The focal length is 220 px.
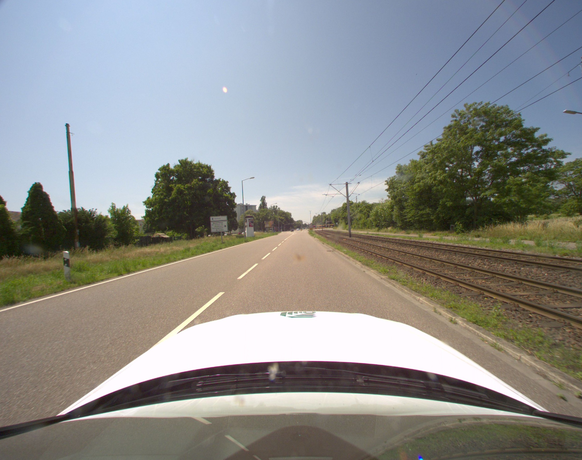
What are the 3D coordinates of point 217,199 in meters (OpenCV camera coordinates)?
(-14.92, -5.46, 41.82)

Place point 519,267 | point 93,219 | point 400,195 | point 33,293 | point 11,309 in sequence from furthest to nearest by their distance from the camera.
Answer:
point 400,195 → point 93,219 → point 519,267 → point 33,293 → point 11,309

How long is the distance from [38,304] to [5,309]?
1.69 feet

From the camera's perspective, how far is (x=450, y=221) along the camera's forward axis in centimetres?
2444

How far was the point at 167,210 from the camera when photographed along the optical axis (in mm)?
35180

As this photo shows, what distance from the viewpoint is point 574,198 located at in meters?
58.6

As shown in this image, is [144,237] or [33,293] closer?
[33,293]

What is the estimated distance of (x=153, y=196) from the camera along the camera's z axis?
39522mm

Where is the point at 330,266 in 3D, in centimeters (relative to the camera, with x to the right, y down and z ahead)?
(143, 150, 884)

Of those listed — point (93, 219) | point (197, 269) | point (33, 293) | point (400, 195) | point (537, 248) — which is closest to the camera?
point (33, 293)

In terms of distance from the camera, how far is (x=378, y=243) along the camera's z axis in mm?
17711

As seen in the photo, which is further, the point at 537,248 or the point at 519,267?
the point at 537,248

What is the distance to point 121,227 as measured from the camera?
24.1m

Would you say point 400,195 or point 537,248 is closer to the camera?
point 537,248

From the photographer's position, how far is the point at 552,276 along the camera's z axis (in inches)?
216

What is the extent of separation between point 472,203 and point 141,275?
2798 cm

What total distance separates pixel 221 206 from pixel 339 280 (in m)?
41.1

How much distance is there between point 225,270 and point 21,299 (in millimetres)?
4943

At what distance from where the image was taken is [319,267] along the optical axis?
8448 mm

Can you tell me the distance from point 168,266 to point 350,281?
7.97 meters

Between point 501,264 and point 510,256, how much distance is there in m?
2.40

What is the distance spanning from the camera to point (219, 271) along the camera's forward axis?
8143mm

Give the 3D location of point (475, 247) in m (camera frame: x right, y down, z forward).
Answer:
(9.24, 0.94, 11.12)
